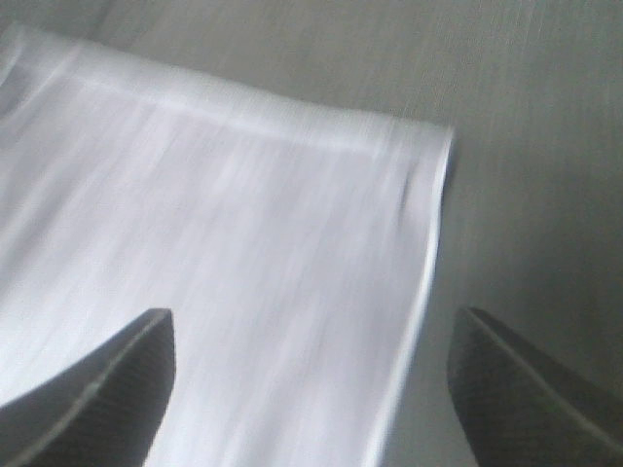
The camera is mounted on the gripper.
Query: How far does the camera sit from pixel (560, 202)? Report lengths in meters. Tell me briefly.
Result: Pixel (560, 202) sits 0.269 meters from the camera.
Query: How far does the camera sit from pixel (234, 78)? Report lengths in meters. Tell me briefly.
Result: Pixel (234, 78) sits 0.317 meters from the camera.
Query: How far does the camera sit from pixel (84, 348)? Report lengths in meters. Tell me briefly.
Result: Pixel (84, 348) sits 0.302 meters from the camera.
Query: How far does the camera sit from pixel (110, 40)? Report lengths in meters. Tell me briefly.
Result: Pixel (110, 40) sits 0.337 meters from the camera.
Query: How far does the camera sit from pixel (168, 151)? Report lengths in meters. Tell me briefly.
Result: Pixel (168, 151) sits 0.317 meters from the camera.
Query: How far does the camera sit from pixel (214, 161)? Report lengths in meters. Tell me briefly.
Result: Pixel (214, 161) sits 0.310 meters from the camera.
